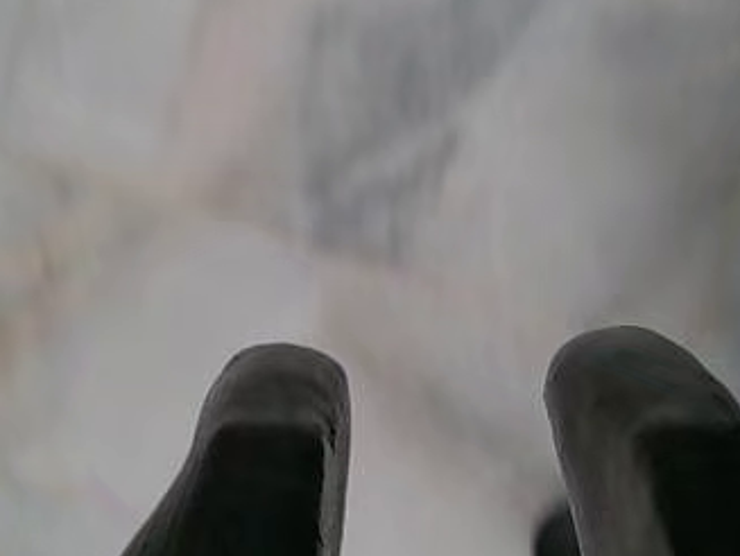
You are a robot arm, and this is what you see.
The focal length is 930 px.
The spot at [186, 172] has a depth from the camera of 28.1 inches.
The spot at [198, 170] lies at a distance from the spot at [299, 145] of about 3.2 inches.
The camera is separated from the spot at [198, 170] by 28.0 inches.
